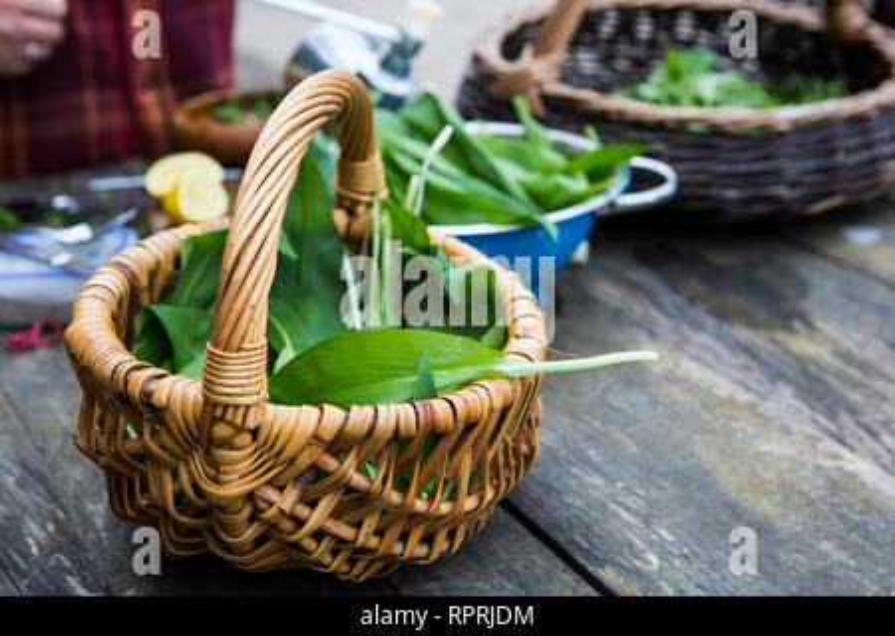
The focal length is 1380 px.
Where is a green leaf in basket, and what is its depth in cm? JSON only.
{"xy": [400, 368], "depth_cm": 70.4}
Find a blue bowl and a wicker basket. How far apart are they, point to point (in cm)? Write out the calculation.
Blue bowl: at (567, 221), depth ≈ 92.4 cm
Wicker basket: at (293, 450), depth ≈ 64.6 cm
Gap across the image ≈ 19.9 cm
Depth gap = 92.4 - 64.6 = 27.8 cm
Total distance = √(gap across the image² + depth gap²) = √(19.9² + 27.8²) = 34.2 cm
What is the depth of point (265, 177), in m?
0.647
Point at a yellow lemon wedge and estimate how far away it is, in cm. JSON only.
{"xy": [176, 169], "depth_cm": 105.9}
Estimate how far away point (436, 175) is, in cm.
95.2
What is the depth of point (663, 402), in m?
0.912
